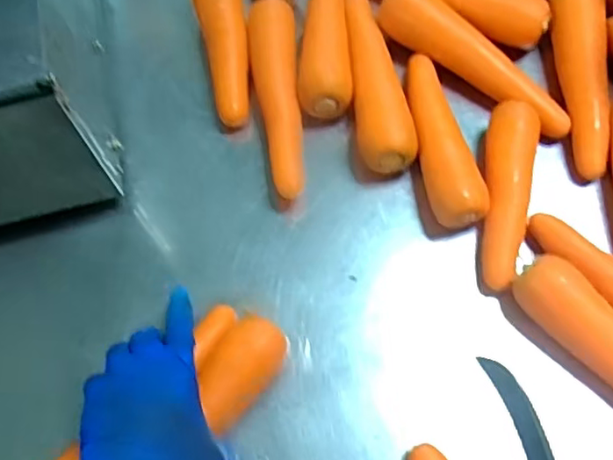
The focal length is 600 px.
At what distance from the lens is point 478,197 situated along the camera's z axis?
473 millimetres

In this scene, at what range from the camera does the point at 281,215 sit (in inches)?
19.97

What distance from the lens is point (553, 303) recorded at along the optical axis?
43.0 centimetres

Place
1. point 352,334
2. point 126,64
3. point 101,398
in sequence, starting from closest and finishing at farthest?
point 101,398
point 352,334
point 126,64

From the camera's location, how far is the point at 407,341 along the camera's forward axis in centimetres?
46.1

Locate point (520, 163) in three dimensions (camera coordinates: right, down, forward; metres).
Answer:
(0.172, -0.053, 0.484)

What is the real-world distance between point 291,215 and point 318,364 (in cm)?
12.9

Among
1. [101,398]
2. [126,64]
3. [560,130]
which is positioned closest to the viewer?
[101,398]

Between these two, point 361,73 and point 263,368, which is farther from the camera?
point 361,73

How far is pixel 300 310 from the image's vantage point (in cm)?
47.2

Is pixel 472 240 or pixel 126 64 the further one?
pixel 126 64

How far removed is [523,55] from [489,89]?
0.237 feet

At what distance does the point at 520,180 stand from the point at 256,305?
23.2cm

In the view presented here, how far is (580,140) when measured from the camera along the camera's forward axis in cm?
50.8

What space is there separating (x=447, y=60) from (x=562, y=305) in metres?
0.24

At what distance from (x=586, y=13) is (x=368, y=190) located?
24.8 centimetres

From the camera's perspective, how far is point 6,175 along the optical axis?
47.4 cm

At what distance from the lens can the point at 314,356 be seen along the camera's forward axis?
0.46 meters

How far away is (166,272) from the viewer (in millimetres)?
482

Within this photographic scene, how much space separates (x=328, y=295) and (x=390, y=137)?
13.9 centimetres

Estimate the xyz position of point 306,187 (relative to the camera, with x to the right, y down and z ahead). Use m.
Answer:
(0.000, -0.037, 0.517)

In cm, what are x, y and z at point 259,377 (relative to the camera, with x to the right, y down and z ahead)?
(-3.3, 10.4, 42.2)

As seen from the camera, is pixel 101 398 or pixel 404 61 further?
pixel 404 61
